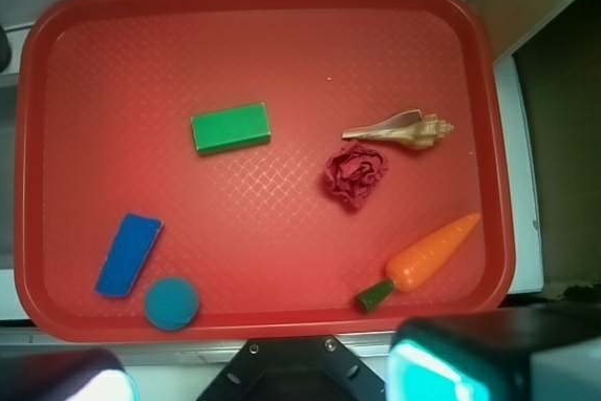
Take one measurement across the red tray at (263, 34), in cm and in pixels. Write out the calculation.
Real size ≈ 40.9 cm
Edges: (16, 166), (506, 166)
Apparent size = 506 - 16 = 490 px
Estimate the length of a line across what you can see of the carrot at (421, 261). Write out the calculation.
Real size ≈ 2.9 cm
Edges: (408, 246), (433, 274)
Apparent size = sqrt((433 - 408)^2 + (274 - 246)^2) = 38 px
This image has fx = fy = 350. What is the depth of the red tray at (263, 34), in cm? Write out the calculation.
Distance = focal length * real size / apparent size = 350 * 40.9 / 490 = 29.2 cm
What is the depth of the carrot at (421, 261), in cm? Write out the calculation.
Distance = focal length * real size / apparent size = 350 * 2.9 / 38 = 26.7 cm
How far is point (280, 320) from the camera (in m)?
0.27
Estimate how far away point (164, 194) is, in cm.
28.7
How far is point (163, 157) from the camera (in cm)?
28.8
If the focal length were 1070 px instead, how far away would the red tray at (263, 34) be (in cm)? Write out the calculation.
Distance = focal length * real size / apparent size = 1070 * 40.9 / 490 = 89.3 cm
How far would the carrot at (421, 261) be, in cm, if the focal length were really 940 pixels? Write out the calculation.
Distance = focal length * real size / apparent size = 940 * 2.9 / 38 = 71.7 cm
